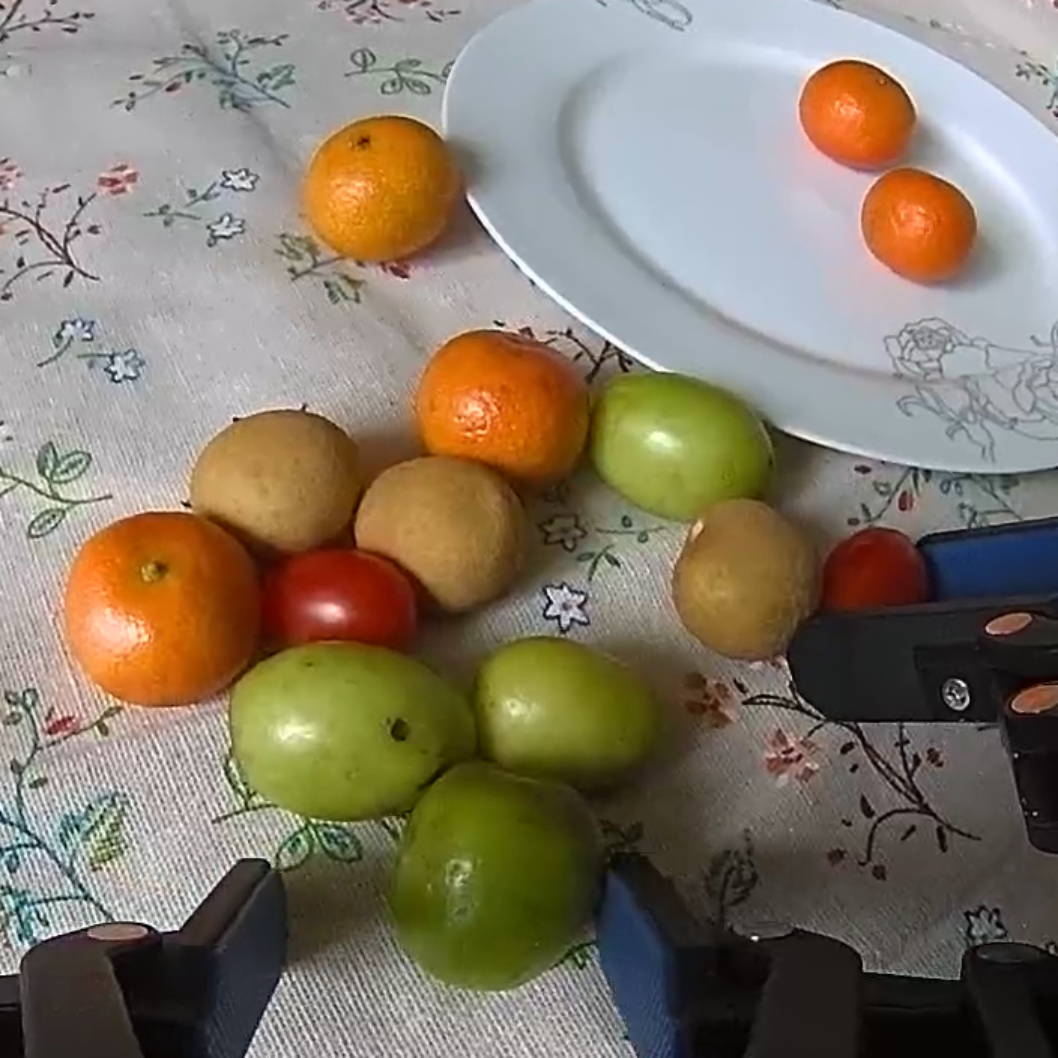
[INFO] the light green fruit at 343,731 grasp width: 3.5 centimetres.
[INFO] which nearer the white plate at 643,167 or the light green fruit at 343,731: The light green fruit.
